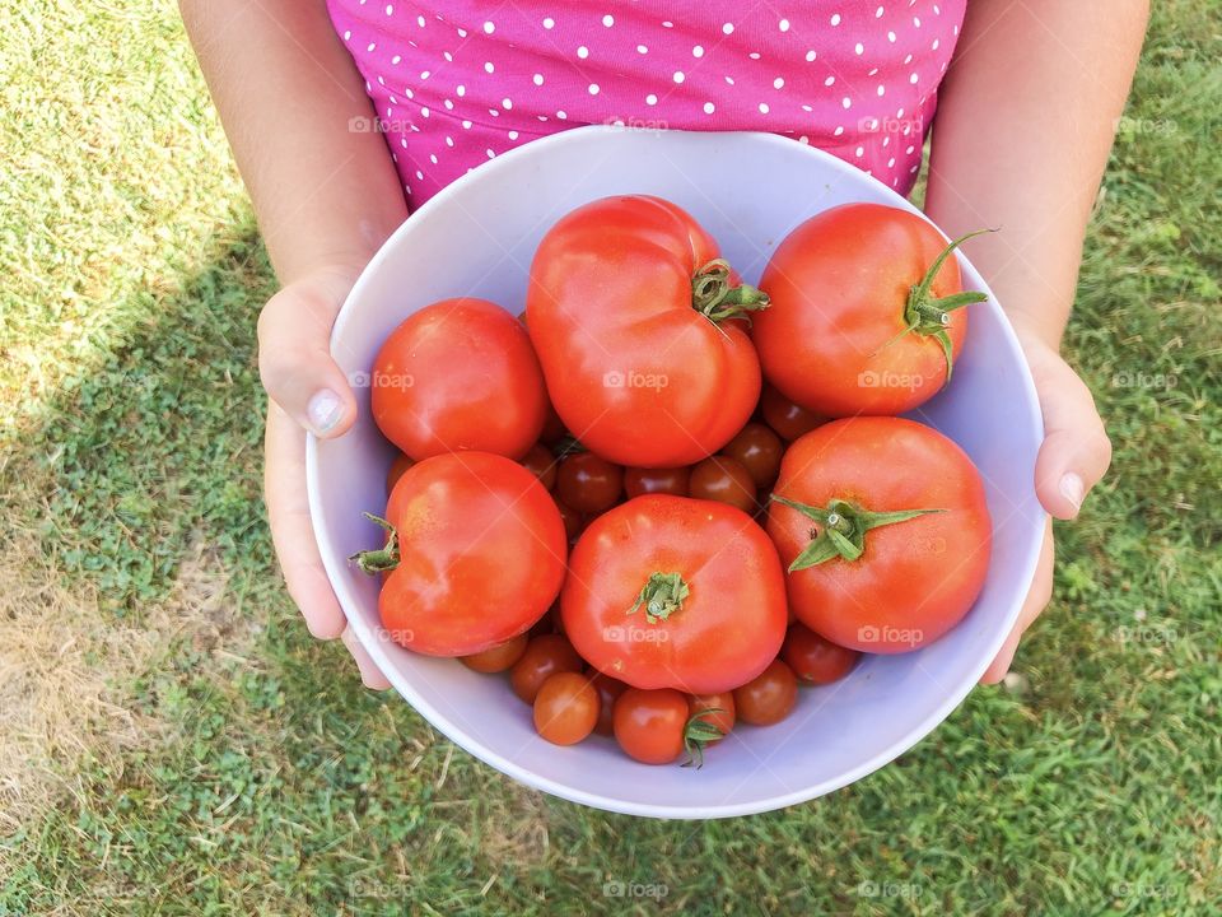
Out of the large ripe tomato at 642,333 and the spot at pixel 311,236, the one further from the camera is the spot at pixel 311,236.
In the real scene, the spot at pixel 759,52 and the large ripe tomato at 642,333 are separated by 12.9 centimeters, point to point.
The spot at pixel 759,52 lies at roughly 51.7 centimeters from the camera.
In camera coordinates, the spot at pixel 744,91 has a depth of 51.9 centimeters.
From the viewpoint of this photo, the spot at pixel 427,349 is 48.0 centimeters away.
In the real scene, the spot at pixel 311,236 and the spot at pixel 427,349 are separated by 11.8 centimeters, point to point.
